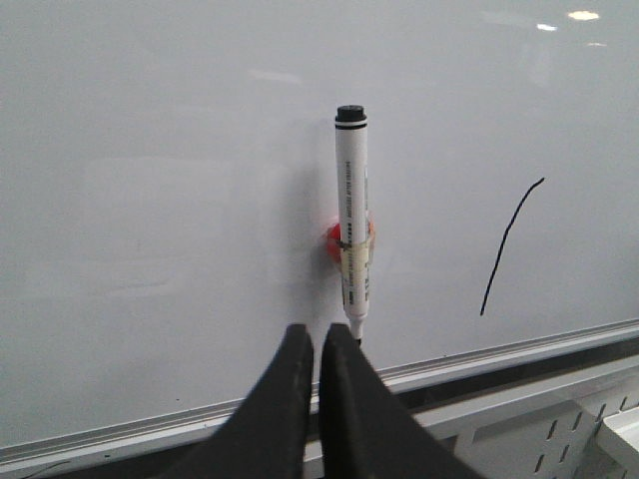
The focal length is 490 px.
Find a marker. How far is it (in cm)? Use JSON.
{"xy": [351, 149], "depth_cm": 23.9}
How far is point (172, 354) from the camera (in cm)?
25.2
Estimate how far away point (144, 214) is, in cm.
22.3
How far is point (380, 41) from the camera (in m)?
0.251
